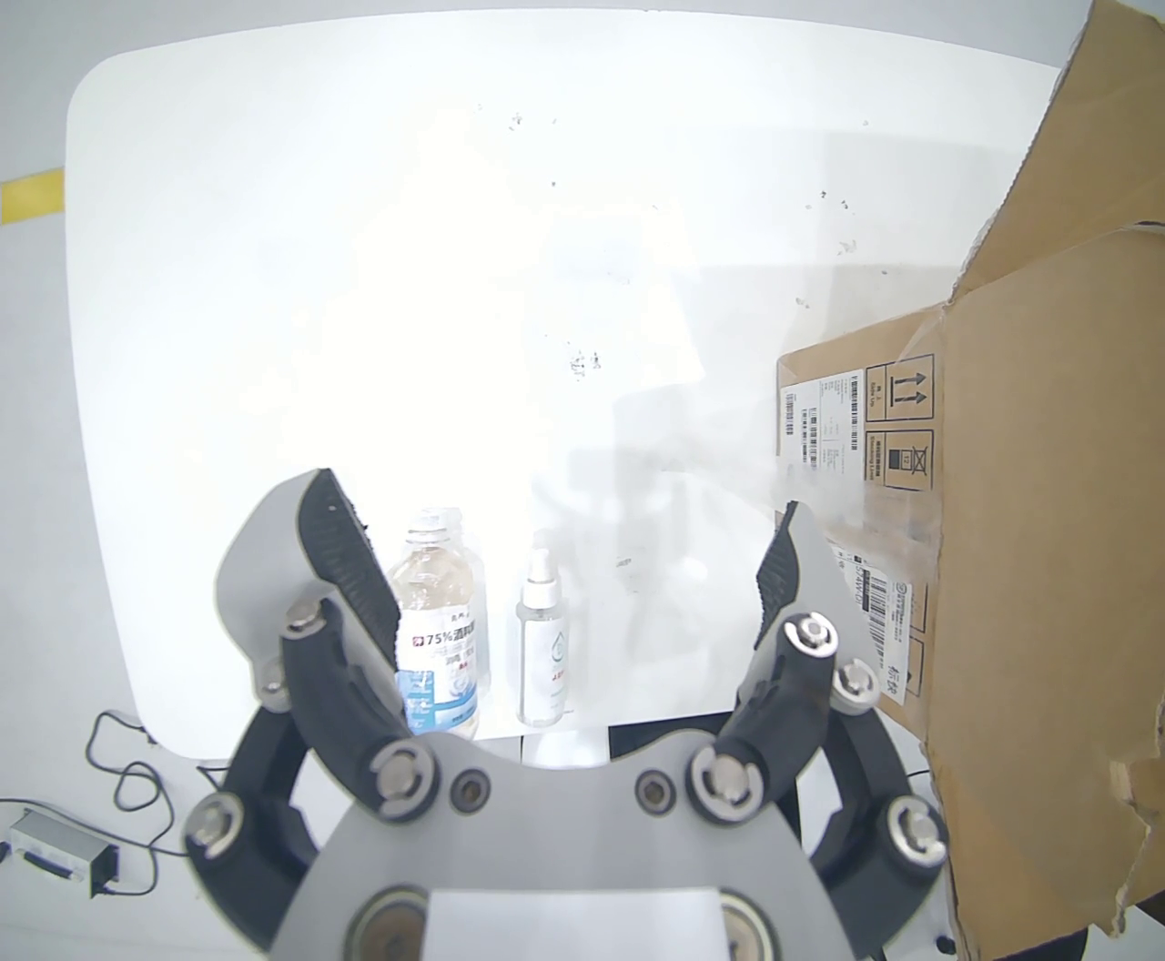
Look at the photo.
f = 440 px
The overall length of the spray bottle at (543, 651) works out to 15.3 centimeters.
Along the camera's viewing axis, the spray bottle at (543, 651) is 33.3 centimeters out.
